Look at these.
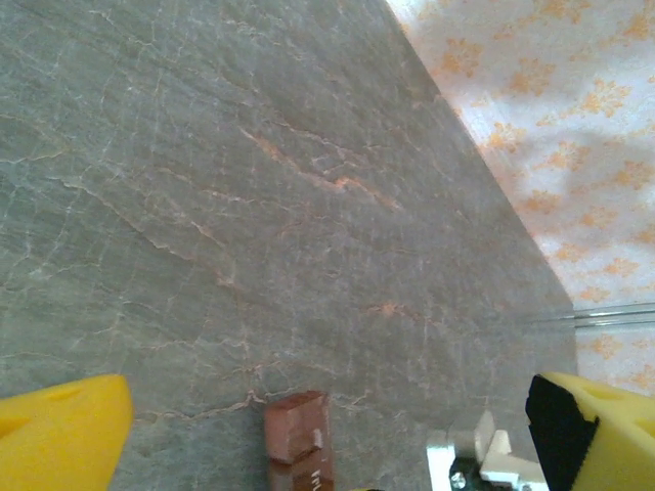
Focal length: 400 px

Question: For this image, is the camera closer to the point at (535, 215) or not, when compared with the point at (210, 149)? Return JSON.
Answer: {"estimate": false}

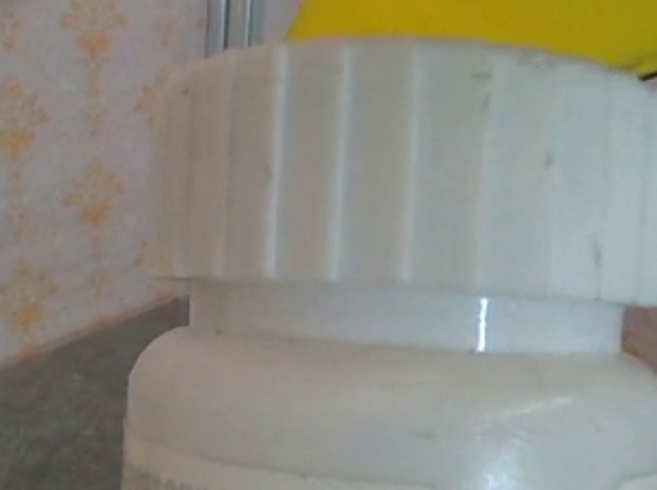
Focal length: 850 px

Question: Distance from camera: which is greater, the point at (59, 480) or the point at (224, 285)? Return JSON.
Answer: {"estimate": "point at (59, 480)"}

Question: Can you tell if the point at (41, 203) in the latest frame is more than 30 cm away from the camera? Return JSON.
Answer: {"estimate": true}

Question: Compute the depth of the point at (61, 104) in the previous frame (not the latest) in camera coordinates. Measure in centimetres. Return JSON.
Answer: {"estimate_cm": 19.0}

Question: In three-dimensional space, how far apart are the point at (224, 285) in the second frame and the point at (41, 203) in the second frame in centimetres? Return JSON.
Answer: {"estimate_cm": 57.4}

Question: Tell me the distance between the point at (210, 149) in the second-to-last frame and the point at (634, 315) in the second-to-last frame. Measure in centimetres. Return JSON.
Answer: {"estimate_cm": 88.8}

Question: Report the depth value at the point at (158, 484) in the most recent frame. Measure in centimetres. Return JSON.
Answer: {"estimate_cm": 6.0}

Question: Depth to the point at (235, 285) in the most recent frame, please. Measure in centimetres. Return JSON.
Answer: {"estimate_cm": 6.1}

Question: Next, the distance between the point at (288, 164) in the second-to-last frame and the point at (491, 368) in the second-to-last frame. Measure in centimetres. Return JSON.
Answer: {"estimate_cm": 34.9}

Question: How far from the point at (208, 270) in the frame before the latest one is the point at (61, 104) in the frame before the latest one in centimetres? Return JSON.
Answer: {"estimate_cm": 10.7}

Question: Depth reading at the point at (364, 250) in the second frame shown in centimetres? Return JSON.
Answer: {"estimate_cm": 5.6}

